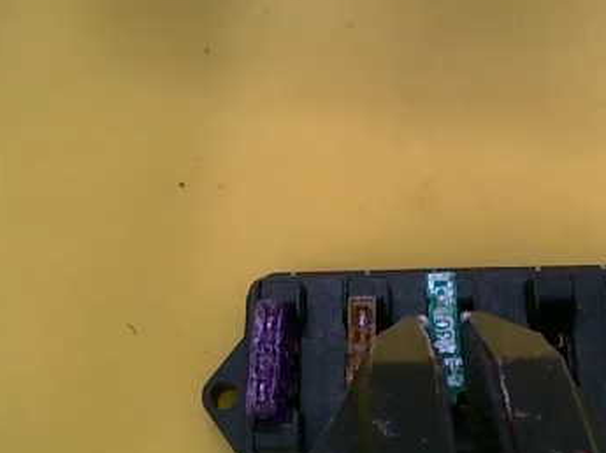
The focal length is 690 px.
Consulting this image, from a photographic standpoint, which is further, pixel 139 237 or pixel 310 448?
pixel 139 237

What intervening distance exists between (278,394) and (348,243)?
46 millimetres

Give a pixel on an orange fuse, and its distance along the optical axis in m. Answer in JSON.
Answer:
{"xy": [360, 320], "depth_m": 0.125}

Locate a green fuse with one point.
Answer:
(440, 330)

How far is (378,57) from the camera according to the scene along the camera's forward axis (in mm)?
174

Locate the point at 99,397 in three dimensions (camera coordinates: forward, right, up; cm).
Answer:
(14.2, -4.1, -3.5)

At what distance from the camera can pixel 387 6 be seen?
181 mm

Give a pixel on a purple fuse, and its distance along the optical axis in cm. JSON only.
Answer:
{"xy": [267, 357], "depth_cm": 12.1}

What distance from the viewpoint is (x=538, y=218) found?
15.3 centimetres

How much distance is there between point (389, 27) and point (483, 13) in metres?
0.025

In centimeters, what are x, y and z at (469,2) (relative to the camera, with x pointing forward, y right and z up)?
(18.0, 4.4, 5.8)

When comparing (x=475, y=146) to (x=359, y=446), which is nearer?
(x=359, y=446)

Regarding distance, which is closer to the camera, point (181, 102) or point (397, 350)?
point (397, 350)

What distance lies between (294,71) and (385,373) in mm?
114

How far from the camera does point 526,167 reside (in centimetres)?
15.8

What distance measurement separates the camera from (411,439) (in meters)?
0.065

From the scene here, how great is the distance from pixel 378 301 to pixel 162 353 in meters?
0.048

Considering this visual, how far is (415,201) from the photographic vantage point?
157 mm

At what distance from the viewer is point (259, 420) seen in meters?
0.118

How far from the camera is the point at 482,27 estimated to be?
0.176 meters
